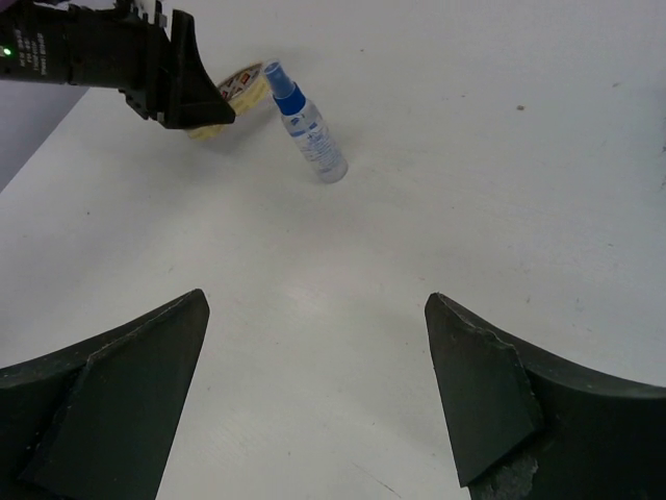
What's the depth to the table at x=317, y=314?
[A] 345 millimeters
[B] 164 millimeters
A

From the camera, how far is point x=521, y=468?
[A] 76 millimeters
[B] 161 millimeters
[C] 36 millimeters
A

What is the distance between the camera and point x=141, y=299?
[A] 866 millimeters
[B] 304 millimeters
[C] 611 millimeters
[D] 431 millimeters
D

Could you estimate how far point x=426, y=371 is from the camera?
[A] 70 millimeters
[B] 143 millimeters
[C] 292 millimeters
C

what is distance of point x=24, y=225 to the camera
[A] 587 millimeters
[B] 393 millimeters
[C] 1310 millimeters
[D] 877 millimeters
A

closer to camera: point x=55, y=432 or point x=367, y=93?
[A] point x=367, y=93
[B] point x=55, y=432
B

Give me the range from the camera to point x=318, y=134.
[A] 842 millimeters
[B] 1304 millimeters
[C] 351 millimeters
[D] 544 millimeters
C

